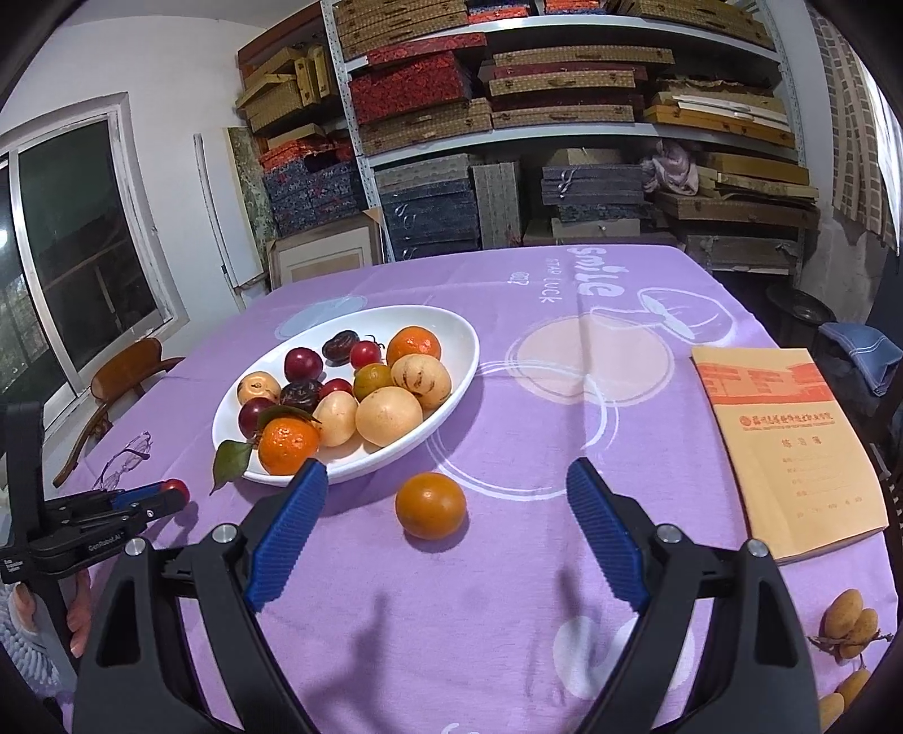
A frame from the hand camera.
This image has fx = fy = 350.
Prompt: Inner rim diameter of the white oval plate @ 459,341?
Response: 25.6 centimetres

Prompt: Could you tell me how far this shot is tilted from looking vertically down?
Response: 58 deg

